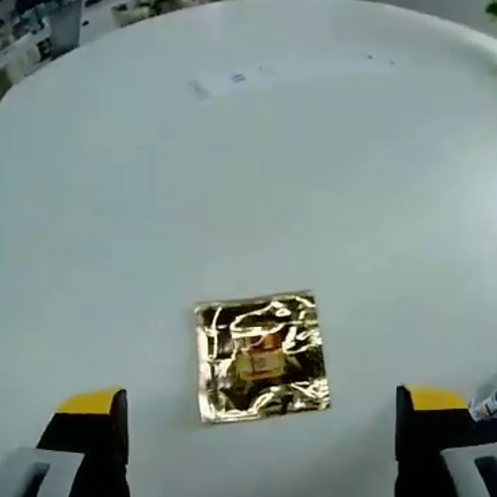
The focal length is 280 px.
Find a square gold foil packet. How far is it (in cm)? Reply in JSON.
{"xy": [261, 369], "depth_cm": 13.4}
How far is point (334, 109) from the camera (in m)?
0.224
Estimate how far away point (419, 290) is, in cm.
14.6
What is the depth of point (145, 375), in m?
0.134
